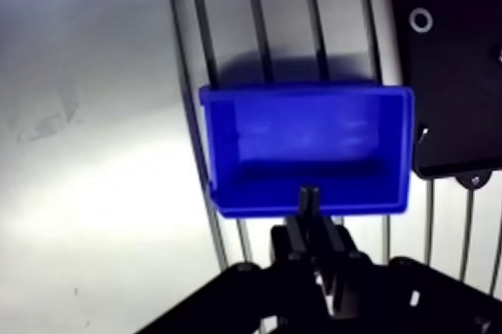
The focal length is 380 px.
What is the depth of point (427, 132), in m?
0.33
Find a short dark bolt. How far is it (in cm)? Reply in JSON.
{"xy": [309, 196], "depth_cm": 17.3}
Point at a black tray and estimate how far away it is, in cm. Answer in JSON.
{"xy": [467, 99], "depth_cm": 31.7}
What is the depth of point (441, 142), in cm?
33.6
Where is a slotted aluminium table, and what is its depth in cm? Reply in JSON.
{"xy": [409, 231], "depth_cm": 37.7}
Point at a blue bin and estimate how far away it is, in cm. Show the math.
Pixel: (368, 196)
Endpoints: (206, 152), (413, 147)
Apparent size = sqrt((413 - 206)**2 + (152 - 147)**2) = 207 px
Actual size ~ 17.2 cm
Depth = focal length * actual size / apparent size = 380 * 17.2 / 207 = 31.6 cm
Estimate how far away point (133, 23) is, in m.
0.32
